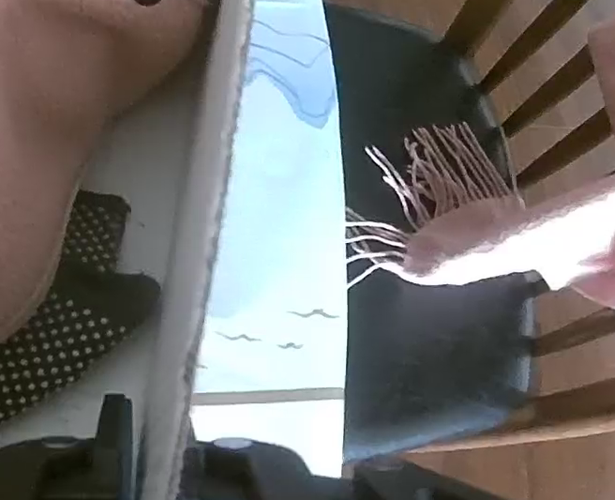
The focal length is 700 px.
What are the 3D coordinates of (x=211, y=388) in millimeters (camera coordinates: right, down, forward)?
(-27, 41, 201)

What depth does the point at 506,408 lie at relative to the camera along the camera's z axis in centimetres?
57.0

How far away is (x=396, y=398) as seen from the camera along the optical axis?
1.769 feet

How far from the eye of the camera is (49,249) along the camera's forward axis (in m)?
0.17

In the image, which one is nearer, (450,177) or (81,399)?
(81,399)

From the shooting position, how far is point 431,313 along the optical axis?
22.54 inches

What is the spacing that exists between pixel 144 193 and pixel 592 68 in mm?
474

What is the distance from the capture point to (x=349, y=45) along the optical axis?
2.133ft

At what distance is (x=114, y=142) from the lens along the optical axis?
0.21 metres

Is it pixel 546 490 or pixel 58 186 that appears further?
pixel 546 490

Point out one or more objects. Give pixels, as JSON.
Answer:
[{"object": "corrugated cardboard box wall", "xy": [219, 129]}]

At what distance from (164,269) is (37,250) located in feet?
0.15

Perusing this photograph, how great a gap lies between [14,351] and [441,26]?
123.0cm

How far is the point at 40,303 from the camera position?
6.77 inches

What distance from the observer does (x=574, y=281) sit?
1.799ft

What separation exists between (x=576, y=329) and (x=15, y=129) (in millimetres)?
521

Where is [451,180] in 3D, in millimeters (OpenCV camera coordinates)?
(130, -61, 612)

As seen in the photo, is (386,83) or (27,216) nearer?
(27,216)
